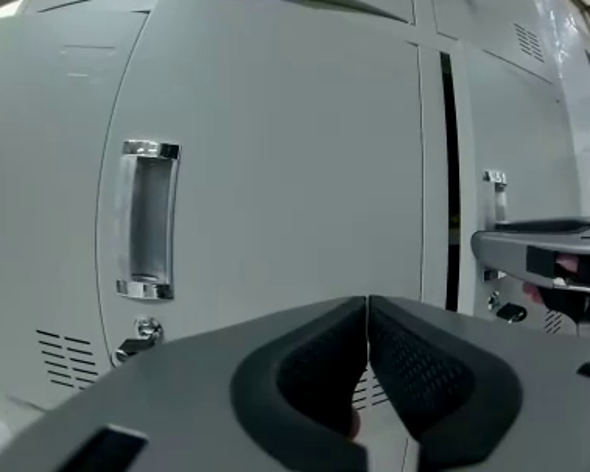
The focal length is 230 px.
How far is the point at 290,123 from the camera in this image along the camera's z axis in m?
0.171

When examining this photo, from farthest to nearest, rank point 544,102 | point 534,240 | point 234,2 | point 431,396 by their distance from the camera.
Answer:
point 544,102 → point 234,2 → point 534,240 → point 431,396

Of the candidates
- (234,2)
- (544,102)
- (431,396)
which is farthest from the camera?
(544,102)

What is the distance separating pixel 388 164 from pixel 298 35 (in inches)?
5.59

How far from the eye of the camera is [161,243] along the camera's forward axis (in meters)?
0.170

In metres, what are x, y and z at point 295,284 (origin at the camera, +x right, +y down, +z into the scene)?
(-0.001, 0.037, 0.187)

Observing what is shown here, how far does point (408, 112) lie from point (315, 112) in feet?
0.306

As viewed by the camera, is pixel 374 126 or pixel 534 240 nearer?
pixel 534 240

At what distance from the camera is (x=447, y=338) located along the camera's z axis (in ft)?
0.219

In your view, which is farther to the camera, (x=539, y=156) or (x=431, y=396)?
(x=539, y=156)

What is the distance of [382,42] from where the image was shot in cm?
17.1

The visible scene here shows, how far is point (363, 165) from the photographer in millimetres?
183

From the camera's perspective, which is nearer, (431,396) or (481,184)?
(431,396)

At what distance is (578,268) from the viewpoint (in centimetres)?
8.6

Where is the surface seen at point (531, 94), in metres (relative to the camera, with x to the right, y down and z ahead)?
(0.325, -0.189, 0.181)

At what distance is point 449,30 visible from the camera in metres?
0.173

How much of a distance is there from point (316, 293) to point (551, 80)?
0.488m

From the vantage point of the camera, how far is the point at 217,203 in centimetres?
17.2

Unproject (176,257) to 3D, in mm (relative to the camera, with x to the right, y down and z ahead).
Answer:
(-84, 17, 173)

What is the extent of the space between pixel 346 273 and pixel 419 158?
12.6 cm

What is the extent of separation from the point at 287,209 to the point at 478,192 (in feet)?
0.565

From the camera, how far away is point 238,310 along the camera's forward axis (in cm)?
18.3

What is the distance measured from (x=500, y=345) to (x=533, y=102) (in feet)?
1.188
